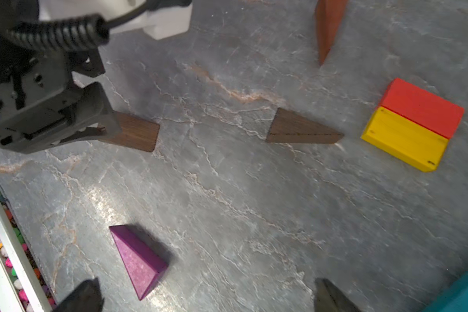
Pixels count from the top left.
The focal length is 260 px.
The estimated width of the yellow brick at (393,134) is 3.2 cm.
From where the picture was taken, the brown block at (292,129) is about 22.7 cm away.
